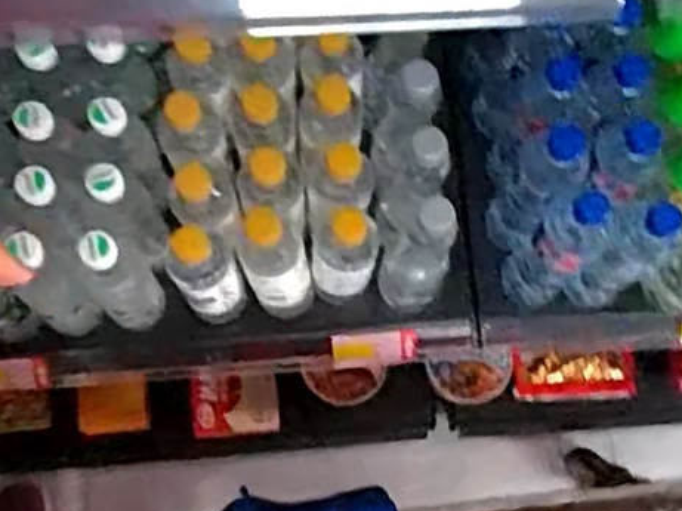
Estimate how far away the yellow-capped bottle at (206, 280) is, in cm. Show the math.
Endpoints: (187, 223), (219, 324)
Actual span ≈ 10.9 cm
Apparent span = √((219 − 187)² + (324 − 223)²) = 106 px
Focal length ≈ 910 px
Distance from the camera = focal length × actual span / apparent span = 910 × 10.9 / 106 = 93.6 cm
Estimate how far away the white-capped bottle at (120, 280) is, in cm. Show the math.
Endpoints: (94, 228), (146, 331)
Actual span ≈ 11.6 cm
Apparent span = √((146 − 94)² + (331 − 228)²) = 115 px
Distance from the camera = focal length × actual span / apparent span = 910 × 11.6 / 115 = 91.8 cm
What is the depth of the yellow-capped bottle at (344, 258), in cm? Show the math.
Endpoints: (344, 203), (344, 302)
Actual span ≈ 10.2 cm
Apparent span = 302 − 203 = 99 px
Distance from the camera = focal length × actual span / apparent span = 910 × 10.2 / 99 = 93.8 cm
